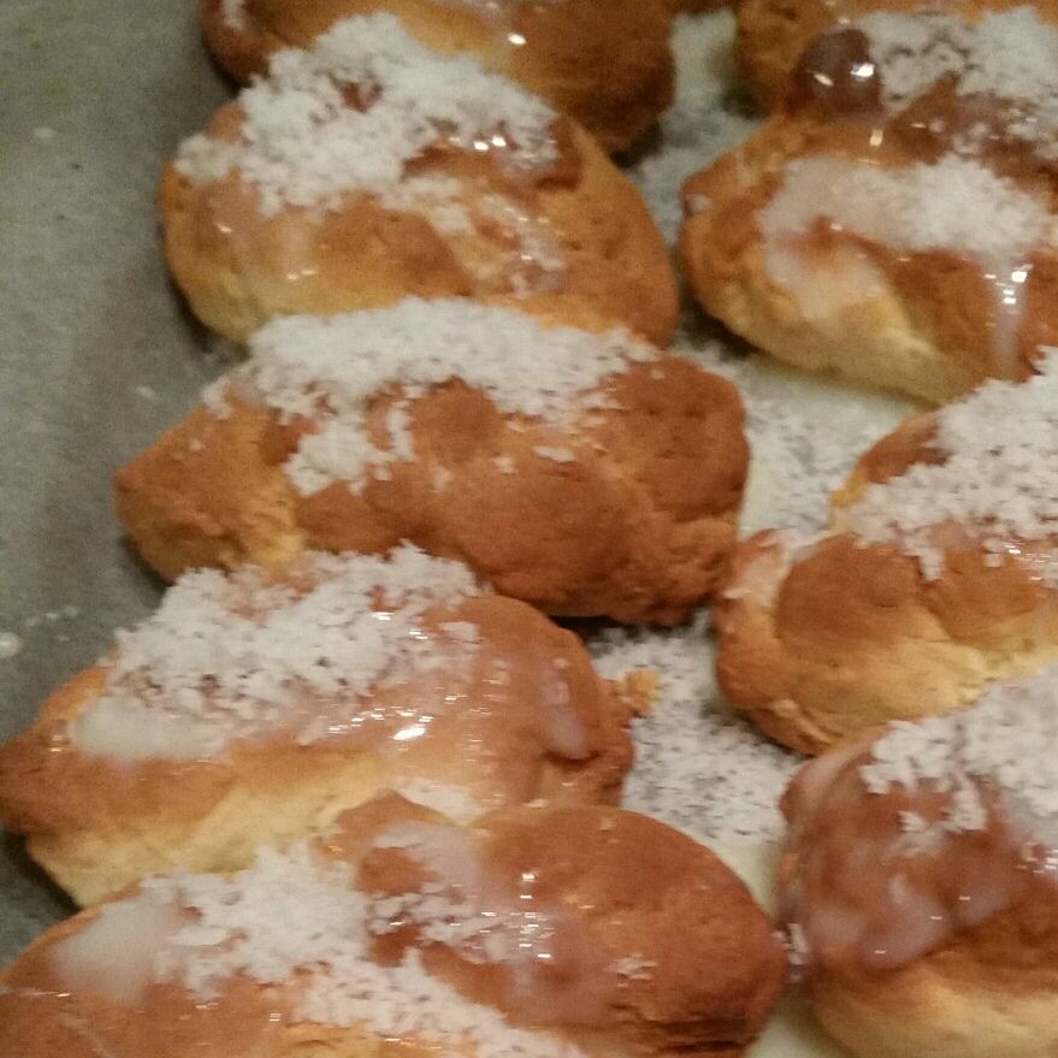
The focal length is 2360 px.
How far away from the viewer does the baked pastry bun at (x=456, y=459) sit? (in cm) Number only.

35.7

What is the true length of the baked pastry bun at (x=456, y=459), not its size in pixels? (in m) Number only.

0.095

